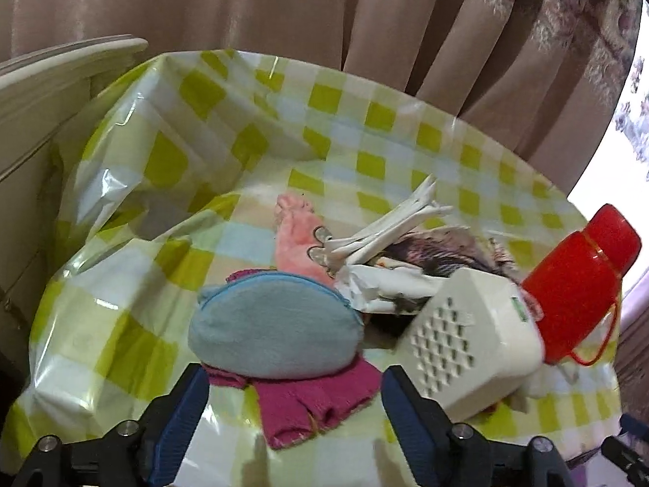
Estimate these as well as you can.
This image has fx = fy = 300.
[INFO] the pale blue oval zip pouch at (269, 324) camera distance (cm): 18.8
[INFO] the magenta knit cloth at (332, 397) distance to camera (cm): 20.6
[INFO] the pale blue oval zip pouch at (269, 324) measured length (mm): 119
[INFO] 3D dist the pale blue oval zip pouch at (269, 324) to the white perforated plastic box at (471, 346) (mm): 129
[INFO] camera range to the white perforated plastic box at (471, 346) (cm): 16.5
